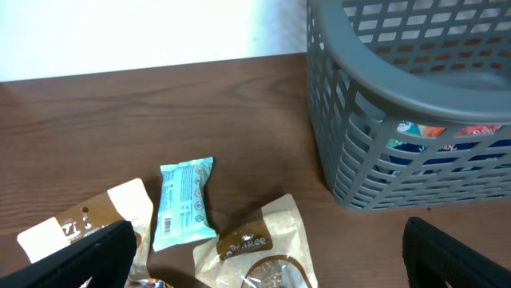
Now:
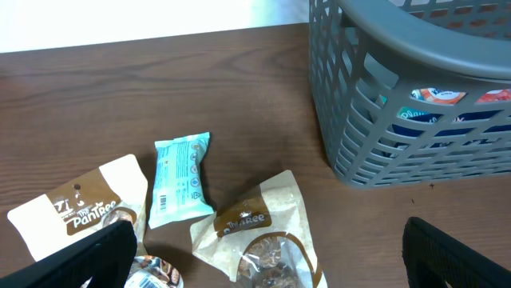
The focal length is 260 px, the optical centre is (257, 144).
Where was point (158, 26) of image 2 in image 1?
[165, 56]
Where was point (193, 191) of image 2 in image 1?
[197, 214]
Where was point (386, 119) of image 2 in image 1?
[378, 149]
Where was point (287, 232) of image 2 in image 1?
[287, 255]
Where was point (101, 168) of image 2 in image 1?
[108, 192]
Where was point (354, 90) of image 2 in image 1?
[347, 121]
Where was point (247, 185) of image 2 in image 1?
[249, 208]
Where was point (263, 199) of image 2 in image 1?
[264, 222]
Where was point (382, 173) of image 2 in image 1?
[379, 197]
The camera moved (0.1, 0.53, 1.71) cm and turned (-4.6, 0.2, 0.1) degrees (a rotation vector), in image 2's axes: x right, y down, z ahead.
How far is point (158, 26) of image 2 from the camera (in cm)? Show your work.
Match in image 1: (165, 56)
Lens distortion: small
Without the rotation = (165, 56) rotated by (4.6, -0.2, -0.1) degrees = (161, 32)
Shift in y = 32 - 26 = 6 px, too small to triangulate
Estimated depth ≈ 52.8 cm
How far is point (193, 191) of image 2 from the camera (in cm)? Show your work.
Match in image 1: (197, 214)
Lens distortion: small
Without the rotation = (197, 214) rotated by (4.6, -0.2, -0.1) degrees = (197, 192)
Shift in x = 197 - 193 = 4 px, too small to triangulate
Estimated depth ≈ 33.7 cm
